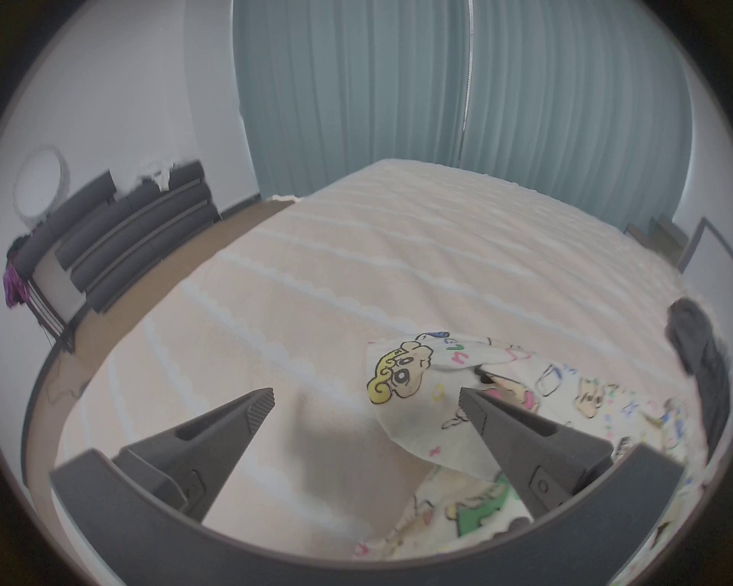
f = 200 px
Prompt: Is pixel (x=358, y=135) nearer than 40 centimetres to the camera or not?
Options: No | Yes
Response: No

